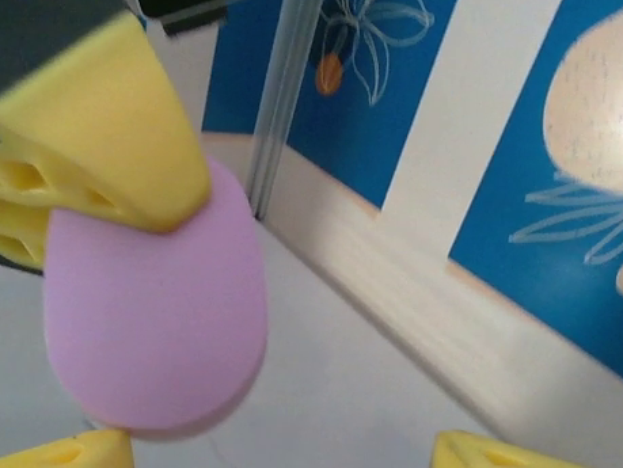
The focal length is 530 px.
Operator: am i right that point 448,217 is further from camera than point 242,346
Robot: Yes.
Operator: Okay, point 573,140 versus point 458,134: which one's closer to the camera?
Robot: Point 573,140.
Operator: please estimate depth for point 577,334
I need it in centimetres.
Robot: 53.8 centimetres.
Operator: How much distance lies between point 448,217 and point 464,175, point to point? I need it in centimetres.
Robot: 5.3 centimetres.
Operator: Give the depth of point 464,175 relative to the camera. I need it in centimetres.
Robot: 63.6 centimetres.
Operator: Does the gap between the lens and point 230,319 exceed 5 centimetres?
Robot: Yes.
